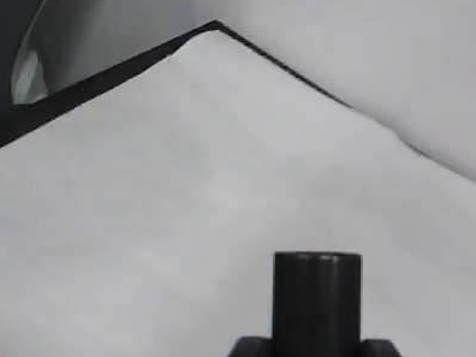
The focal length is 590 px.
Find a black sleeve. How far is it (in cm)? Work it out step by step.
Pixel: (317, 292)
Endpoints: (272, 343), (359, 345)
Apparent size = sqrt((359 - 272)**2 + (345 - 343)**2) = 87 px
Physical size ~ 1.7 cm
Distance from the camera = focal length * physical size / apparent size = 590 * 1.7 / 87 = 11.5 cm
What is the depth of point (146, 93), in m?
0.64
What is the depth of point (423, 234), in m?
0.65
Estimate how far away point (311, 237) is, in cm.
58.5
